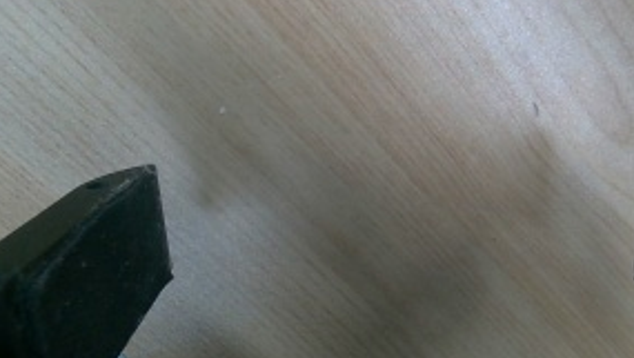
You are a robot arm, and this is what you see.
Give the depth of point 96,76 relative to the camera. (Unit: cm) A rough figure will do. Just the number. 11
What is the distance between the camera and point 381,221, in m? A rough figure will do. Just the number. 0.11
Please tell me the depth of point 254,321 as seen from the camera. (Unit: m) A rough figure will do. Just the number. 0.12
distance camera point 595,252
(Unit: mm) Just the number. 109
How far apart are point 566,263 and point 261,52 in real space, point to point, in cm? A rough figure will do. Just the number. 9
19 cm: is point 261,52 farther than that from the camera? No
